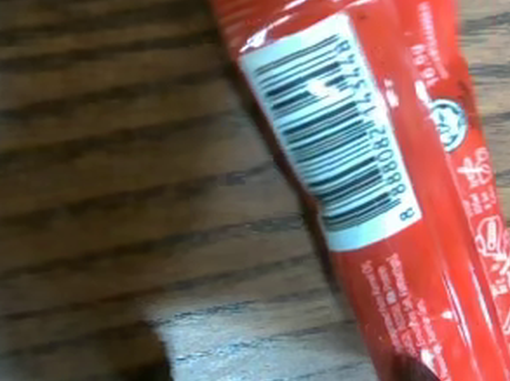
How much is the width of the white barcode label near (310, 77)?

roughly 0.016 m

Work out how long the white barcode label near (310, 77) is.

around 0.034 m

